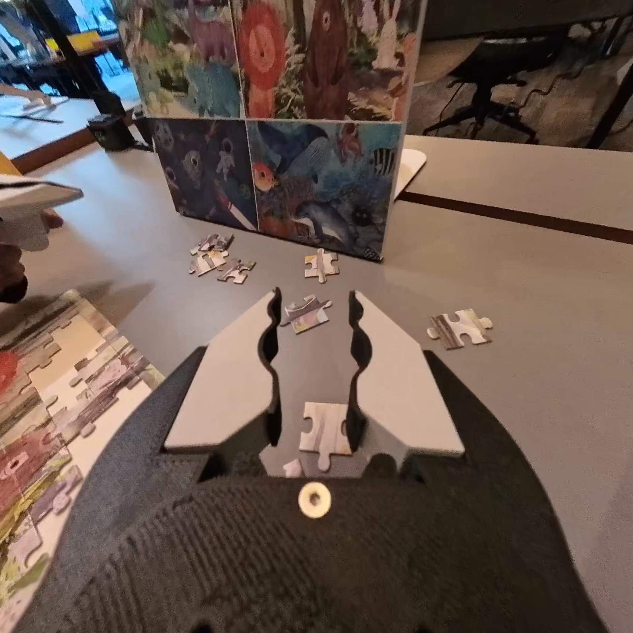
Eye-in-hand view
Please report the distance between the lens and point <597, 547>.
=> 5.0 inches.
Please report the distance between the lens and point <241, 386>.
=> 3.1 inches.
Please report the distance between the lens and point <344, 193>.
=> 9.6 inches.
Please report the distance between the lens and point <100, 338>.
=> 10.1 inches.
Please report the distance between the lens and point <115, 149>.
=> 23.1 inches.
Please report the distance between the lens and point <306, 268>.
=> 10.8 inches.
